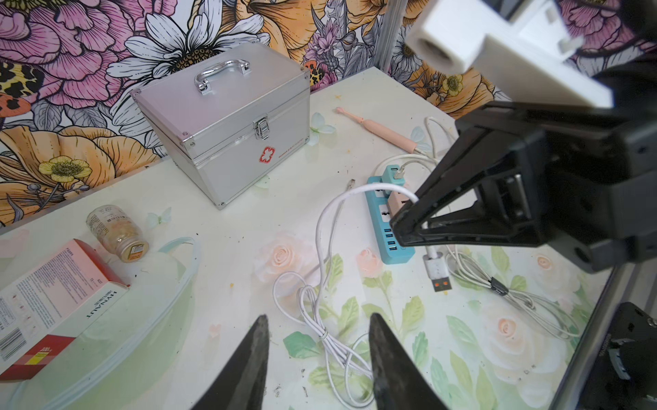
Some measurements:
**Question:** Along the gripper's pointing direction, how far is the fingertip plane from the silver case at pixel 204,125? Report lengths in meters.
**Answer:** roughly 0.273m

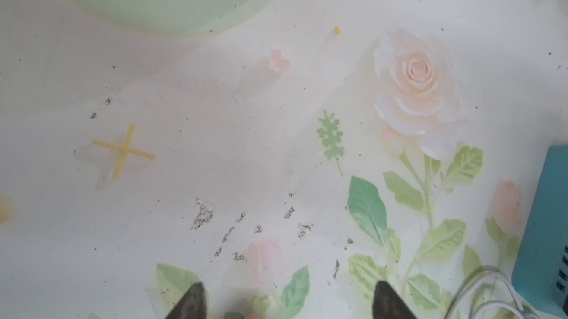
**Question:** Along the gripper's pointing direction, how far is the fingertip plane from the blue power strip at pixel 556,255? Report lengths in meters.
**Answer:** roughly 0.122m

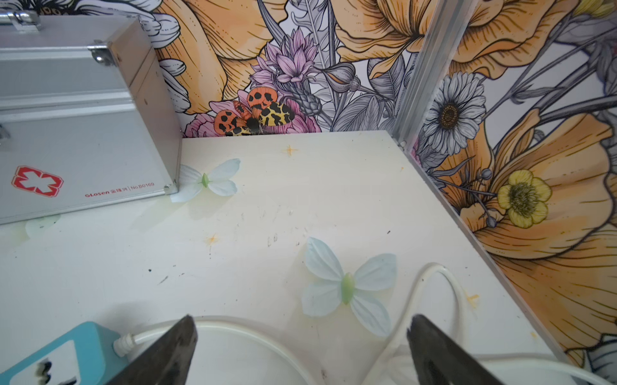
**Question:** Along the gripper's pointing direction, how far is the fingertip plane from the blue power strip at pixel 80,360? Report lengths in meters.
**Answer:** roughly 0.024m

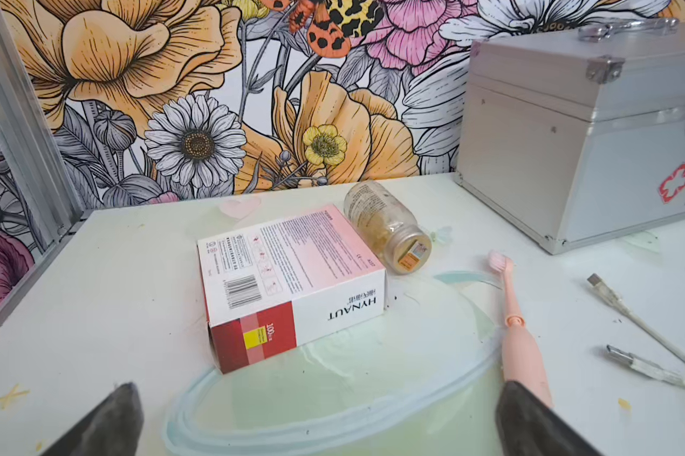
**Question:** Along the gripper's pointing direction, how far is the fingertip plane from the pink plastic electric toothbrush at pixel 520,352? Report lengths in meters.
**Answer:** roughly 0.106m

